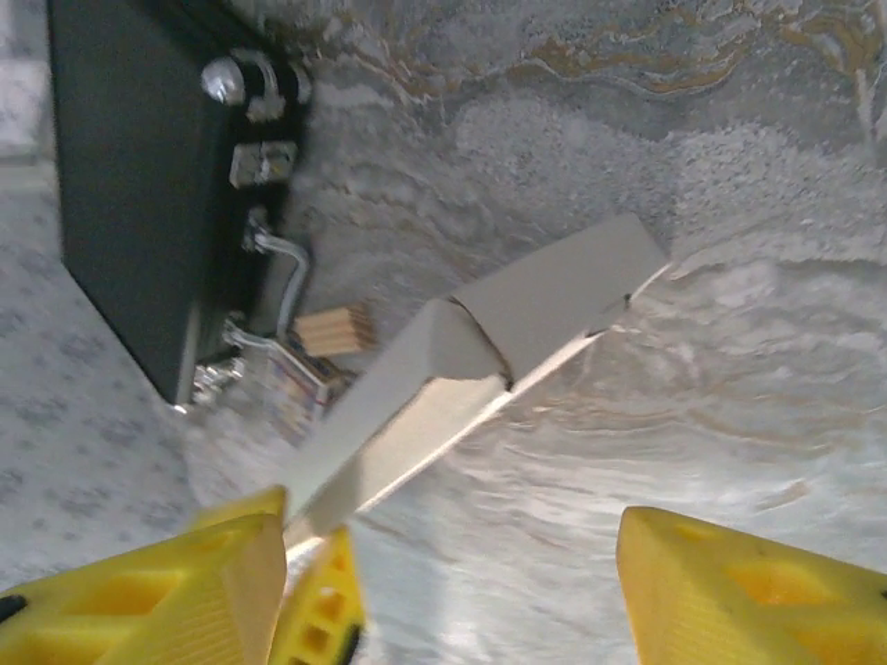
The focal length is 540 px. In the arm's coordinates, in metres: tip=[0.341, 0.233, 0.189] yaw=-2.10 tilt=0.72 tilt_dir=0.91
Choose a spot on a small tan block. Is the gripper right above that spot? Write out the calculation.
Small tan block: at (333, 330)
Spot straight below the gripper: (728, 303)
Offset right in the image: about -0.229 m
Offset up in the image: about -0.056 m
Image right, in the arm's axes = (cos(yaw), sin(yaw)) = (cos(-2.10), sin(-2.10)) = (-0.505, -0.863)
Image up, in the arm's axes = (-sin(yaw), cos(yaw)) = (0.863, -0.505)
Move = offset right * image right + offset up * image up = -0.229 * (-0.505, -0.863) + (-0.056) * (0.863, -0.505) = (0.067, 0.226) m
Goal = tip + move = (0.341, 0.233) + (0.067, 0.226) = (0.408, 0.459) m
Distance to move = sqrt(0.067^2 + 0.226^2) = 0.236 m
Lined up (within 0.02 m)? 0.236 >= 0.02, so no
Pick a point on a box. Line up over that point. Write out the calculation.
Box: at (417, 396)
Spot straight below the gripper: (728, 303)
Offset right in the image: about -0.031 m
Offset up in the image: about 0.007 m, after correcting for the viewing angle (in raw pixels, the point is below the landing spot)
Image right, in the arm's axes = (cos(yaw), sin(yaw)) = (cos(-2.10), sin(-2.10)) = (-0.505, -0.863)
Image up, in the arm's axes = (-sin(yaw), cos(yaw)) = (0.863, -0.505)
Move = offset right * image right + offset up * image up = -0.031 * (-0.505, -0.863) + 0.007 * (0.863, -0.505) = (0.022, 0.023) m
Goal = tip + move = (0.341, 0.233) + (0.022, 0.023) = (0.363, 0.256) m
Distance to move = sqrt(0.022^2 + 0.023^2) = 0.032 m
Lined up already (within 0.02 m)? 0.032 >= 0.02, so no
